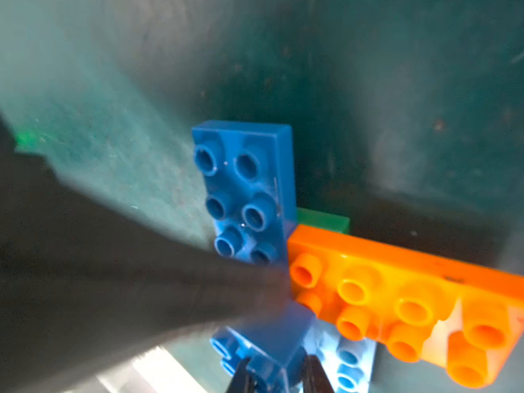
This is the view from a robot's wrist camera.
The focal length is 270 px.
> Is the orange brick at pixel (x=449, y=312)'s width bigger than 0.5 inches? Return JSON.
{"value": true}
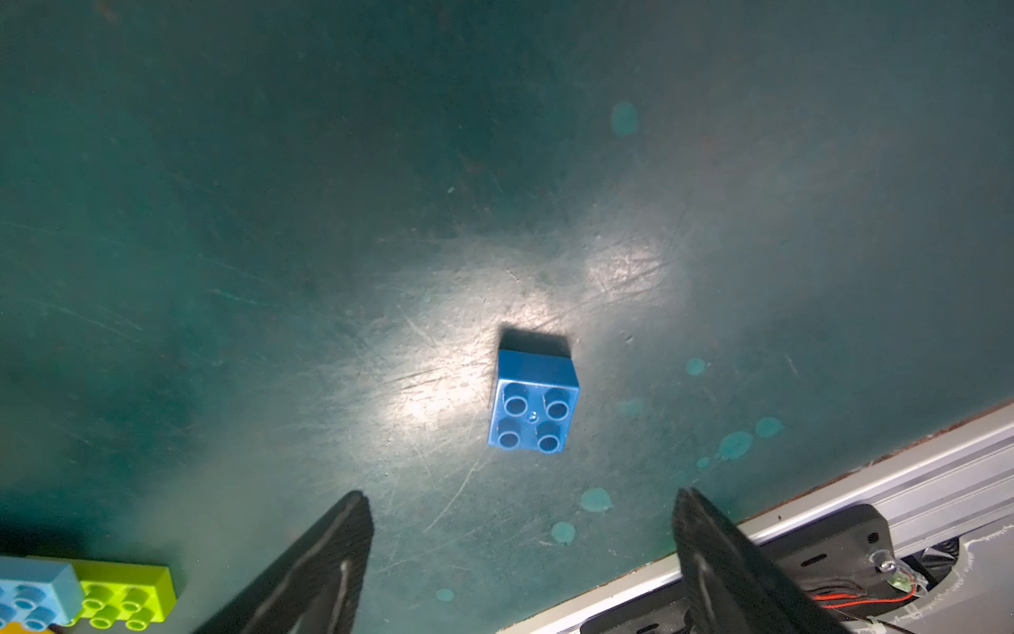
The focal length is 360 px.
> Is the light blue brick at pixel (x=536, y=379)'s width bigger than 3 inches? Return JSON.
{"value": false}
